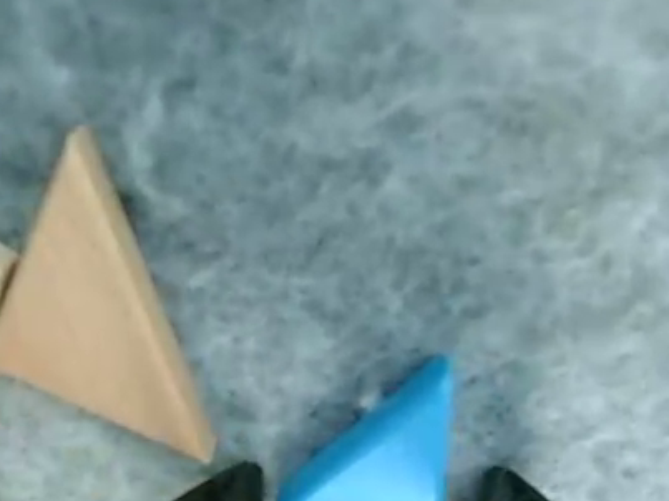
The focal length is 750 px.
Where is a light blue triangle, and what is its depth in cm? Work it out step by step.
Pixel: (380, 488)
Endpoints: (285, 480), (447, 497)
Size in the image = √((447 − 285)² + (497 − 480)²) = 163 px
True size ≈ 2.5 cm
Distance from the camera = focal length × true size / size in the image = 750 × 2.5 / 163 = 11.5 cm
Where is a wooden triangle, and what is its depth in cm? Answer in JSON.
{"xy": [95, 322], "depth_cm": 9.8}
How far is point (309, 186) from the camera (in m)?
0.098
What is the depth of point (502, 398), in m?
0.111
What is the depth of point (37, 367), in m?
0.102
